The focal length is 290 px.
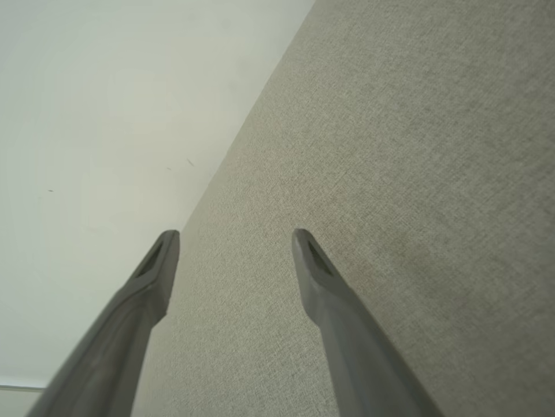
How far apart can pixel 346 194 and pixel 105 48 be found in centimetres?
47.3

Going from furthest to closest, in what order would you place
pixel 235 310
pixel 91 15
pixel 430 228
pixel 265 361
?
pixel 91 15
pixel 235 310
pixel 265 361
pixel 430 228

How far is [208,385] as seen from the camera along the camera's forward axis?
233mm

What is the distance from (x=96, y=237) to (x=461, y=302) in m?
0.717

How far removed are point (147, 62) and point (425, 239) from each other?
49.6 centimetres

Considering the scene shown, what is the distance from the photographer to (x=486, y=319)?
0.115m

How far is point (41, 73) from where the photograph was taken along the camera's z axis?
0.415m

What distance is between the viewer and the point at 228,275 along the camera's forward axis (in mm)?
258

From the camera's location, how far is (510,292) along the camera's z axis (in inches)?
4.38

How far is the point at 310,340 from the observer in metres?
0.169

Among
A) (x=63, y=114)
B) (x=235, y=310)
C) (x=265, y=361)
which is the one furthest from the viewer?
(x=63, y=114)

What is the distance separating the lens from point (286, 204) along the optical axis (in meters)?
0.221

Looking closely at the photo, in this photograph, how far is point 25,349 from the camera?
0.808 m

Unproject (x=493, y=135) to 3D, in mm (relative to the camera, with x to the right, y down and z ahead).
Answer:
(90, -31, 127)

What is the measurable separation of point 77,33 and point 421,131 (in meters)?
0.512

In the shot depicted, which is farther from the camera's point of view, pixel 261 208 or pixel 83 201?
pixel 83 201

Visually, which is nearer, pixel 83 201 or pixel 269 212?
pixel 269 212

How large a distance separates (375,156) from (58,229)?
70.0 centimetres

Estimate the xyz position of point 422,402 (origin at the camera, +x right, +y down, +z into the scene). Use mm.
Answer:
(27, 36, 55)

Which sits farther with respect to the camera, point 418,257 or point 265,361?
point 265,361

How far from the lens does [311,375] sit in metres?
0.162

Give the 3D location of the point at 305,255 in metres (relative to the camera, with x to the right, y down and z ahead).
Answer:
(0.009, 0.015, 0.092)

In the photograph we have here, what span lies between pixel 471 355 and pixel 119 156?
0.591 meters
